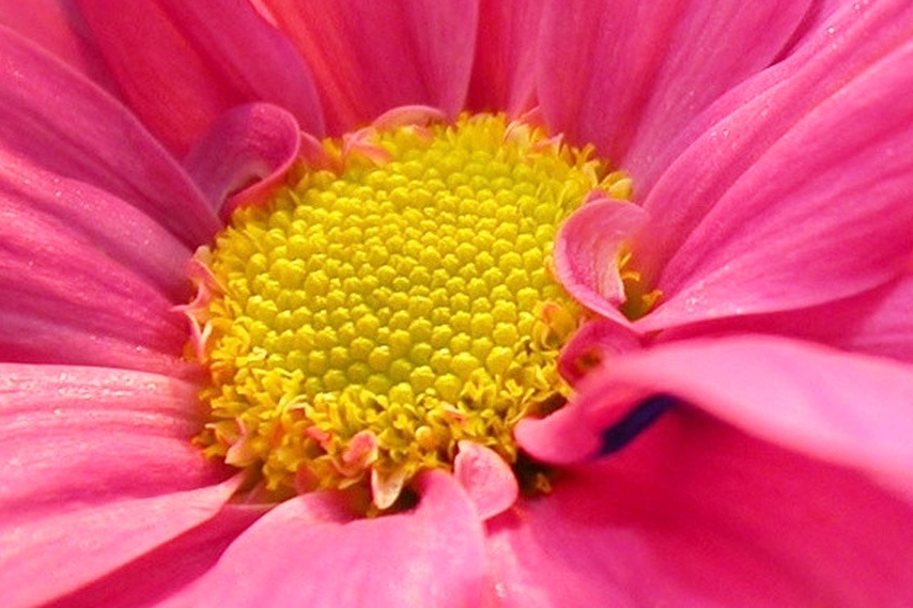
Q1. is the camera less than 80 mm away from the flower disc florets seen at [391, 304]
True or false?
A1. False

Q2. Range to the spot at pixel [498, 106]? [mm]
A2. 132 mm

Q3. What's the camera depth reading for the spot at pixel [191, 108]? [mm]
A3. 127 mm

Q4. Could you estimate how far the spot at pixel [764, 160] is from the camera? [mm]
A4. 116 mm

Q5. distance camera the spot at pixel [365, 12]
[mm]
A5. 127 mm

Q6. Based on this photo, what's the distance between the spot at pixel [191, 108] and the spot at pixel [498, 106]? [mm]
A6. 13 mm

